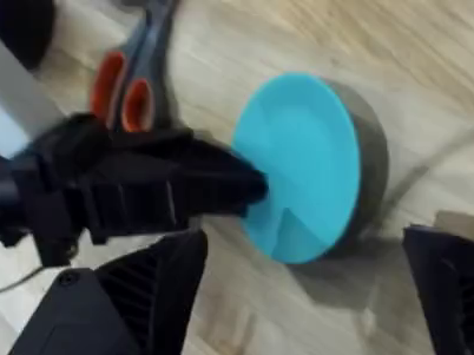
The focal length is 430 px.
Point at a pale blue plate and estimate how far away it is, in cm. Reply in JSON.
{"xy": [295, 137], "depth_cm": 26.5}
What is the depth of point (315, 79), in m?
0.241
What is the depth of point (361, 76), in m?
0.263
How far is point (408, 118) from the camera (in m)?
0.252
